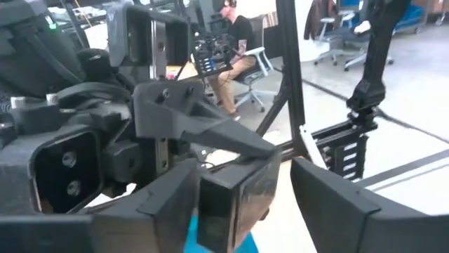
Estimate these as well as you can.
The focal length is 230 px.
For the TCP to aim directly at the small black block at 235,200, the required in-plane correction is 1 centimetre to the left and 1 centimetre down.
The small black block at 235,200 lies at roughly 10 centimetres from the camera.
